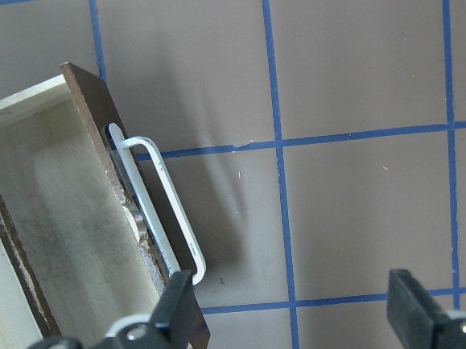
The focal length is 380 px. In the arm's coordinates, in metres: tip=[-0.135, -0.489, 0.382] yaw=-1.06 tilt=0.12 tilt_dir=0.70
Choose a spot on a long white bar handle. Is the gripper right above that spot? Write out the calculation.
Long white bar handle: pixel (122, 144)
Spot straight below the gripper: (284, 195)
Error right in the image: about -0.160 m
Error up in the image: about 0.068 m
Image right, in the arm's axes = (cos(yaw), sin(yaw)) = (cos(-1.06), sin(-1.06)) = (0.489, -0.872)
Image up, in the arm's axes = (-sin(yaw), cos(yaw)) = (0.872, 0.489)
Move = error right * image right + error up * image up = -0.160 * (0.489, -0.872) + 0.068 * (0.872, 0.489) = (-0.019, 0.173) m
Goal = tip + move = (-0.135, -0.489) + (-0.019, 0.173) = (-0.154, -0.316) m
Distance to move = sqrt((-0.019)^2 + 0.173^2) = 0.174 m
Lined up (within 0.02 m)? 0.174 >= 0.02, so no
